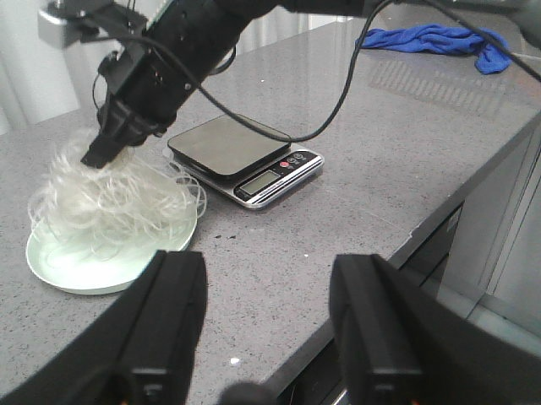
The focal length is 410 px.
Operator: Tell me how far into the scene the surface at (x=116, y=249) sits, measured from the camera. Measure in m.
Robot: 0.460 metres.
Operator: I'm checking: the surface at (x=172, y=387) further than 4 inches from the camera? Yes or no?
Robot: No.
